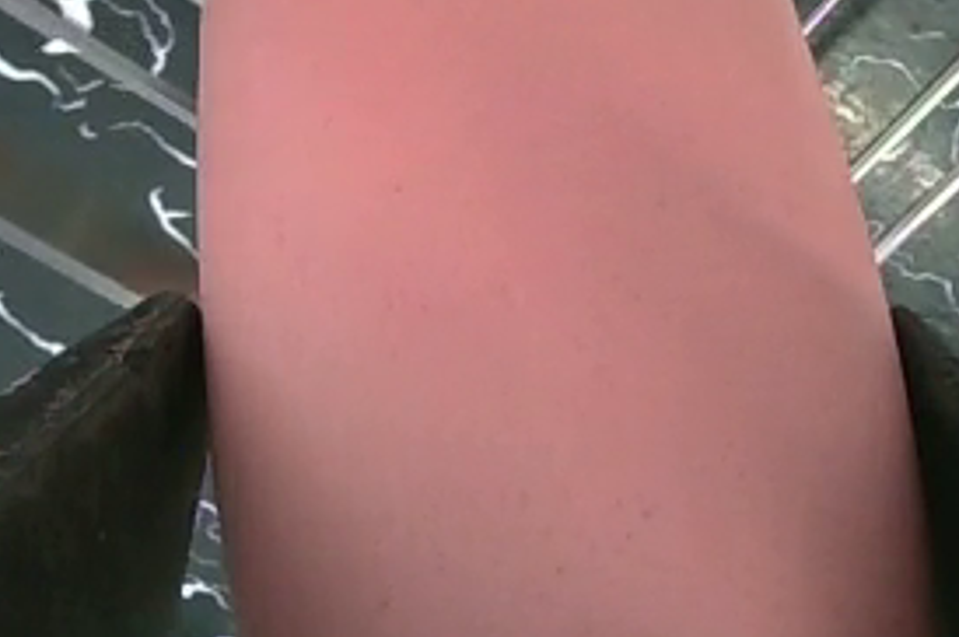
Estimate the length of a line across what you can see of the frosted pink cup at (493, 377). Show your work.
Real size ≈ 6.4 cm
Edge pixels: (213, 420), (888, 318)
Apparent size = √((888 - 213)² + (420 - 318)²) = 683 px
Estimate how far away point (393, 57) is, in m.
0.129
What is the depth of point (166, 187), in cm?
30.7
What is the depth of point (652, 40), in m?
0.132
